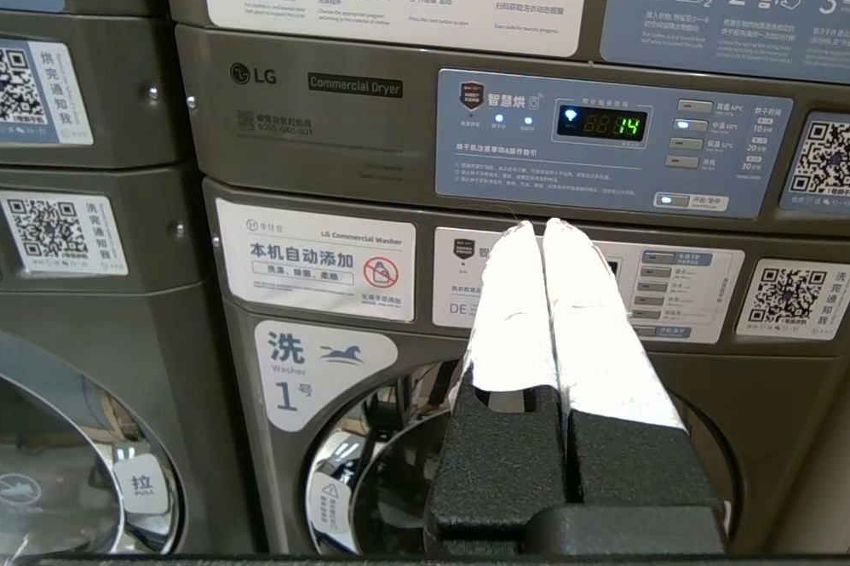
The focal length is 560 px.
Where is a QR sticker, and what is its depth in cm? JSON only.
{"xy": [62, 224], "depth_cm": 51.6}
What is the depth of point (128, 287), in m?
0.55
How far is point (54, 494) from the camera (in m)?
0.68
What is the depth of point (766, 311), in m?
0.53
